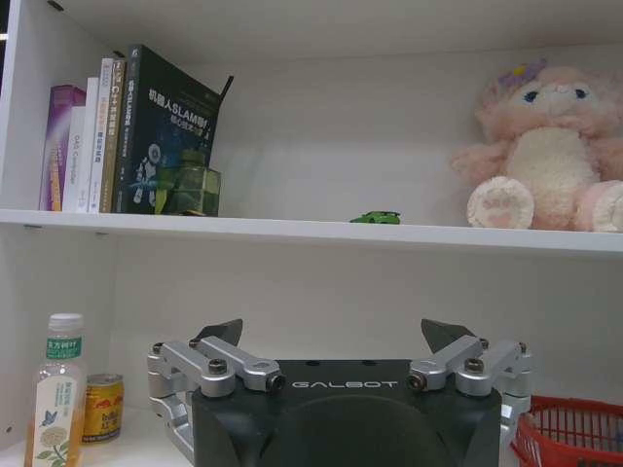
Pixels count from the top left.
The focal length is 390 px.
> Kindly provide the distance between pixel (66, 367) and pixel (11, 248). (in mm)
Going straight from pixel (66, 367) to pixel (11, 248) covers 189 mm.
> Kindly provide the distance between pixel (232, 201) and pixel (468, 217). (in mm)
Going straight from pixel (232, 201) to pixel (468, 217) covers 421 mm.
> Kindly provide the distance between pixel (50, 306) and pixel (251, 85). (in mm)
Going straight from pixel (50, 306) to pixel (251, 85) covers 509 mm.
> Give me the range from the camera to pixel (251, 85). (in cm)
The distance between the lens and pixel (251, 85) is 70.6 cm.
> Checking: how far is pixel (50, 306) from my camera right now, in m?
In camera coordinates, pixel (50, 306) has a depth of 0.602 m.
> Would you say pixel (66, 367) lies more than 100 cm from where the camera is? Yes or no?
No.
